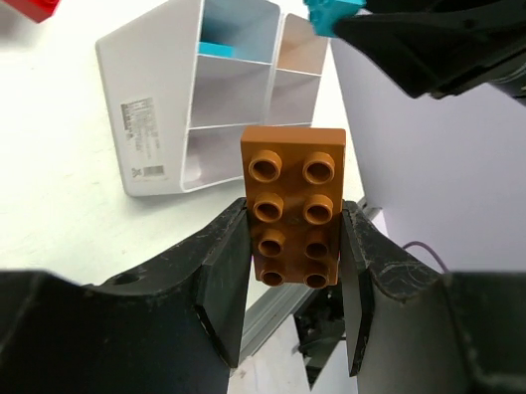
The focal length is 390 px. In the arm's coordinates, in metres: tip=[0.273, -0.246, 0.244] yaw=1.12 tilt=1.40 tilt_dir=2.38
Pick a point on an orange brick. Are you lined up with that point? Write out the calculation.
Orange brick: pixel (292, 165)
Where the gripper would land if it went straight down: (2, 244)
Error right in the picture ~ -0.029 m (as if seen from straight overhead; perspective puts the point's pixel right of the landing spot)
Error up in the picture ~ 0.006 m
Picture right, in the arm's axes = (cos(yaw), sin(yaw)) = (cos(1.12), sin(1.12)) = (0.436, 0.900)
Picture up, in the arm's axes = (-sin(yaw), cos(yaw)) = (-0.900, 0.436)
Move = error right * picture right + error up * picture up = -0.029 * (0.436, 0.900) + 0.006 * (-0.900, 0.436) = (-0.018, -0.023) m
Target = tip + move = (0.273, -0.246) + (-0.018, -0.023) = (0.255, -0.269) m
Distance to move = sqrt((-0.018)**2 + (-0.023)**2) = 0.029 m
Lined up (within 0.02 m)? 0.029 >= 0.02, so no
